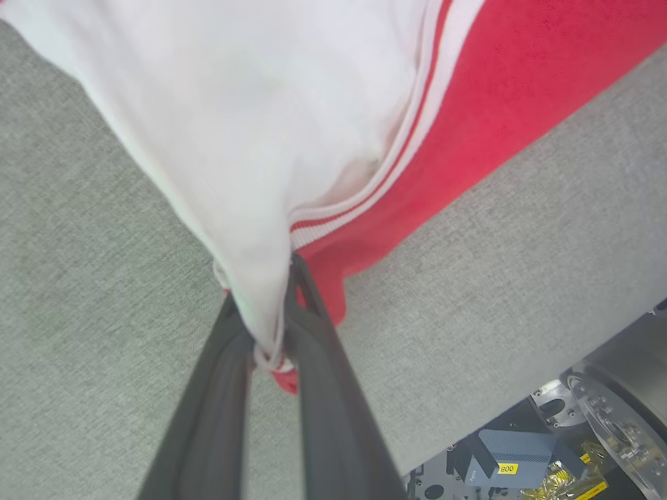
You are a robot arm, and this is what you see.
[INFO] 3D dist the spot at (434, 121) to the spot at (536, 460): 50.4 centimetres
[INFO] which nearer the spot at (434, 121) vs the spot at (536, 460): The spot at (434, 121)
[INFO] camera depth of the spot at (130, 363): 13.4 centimetres
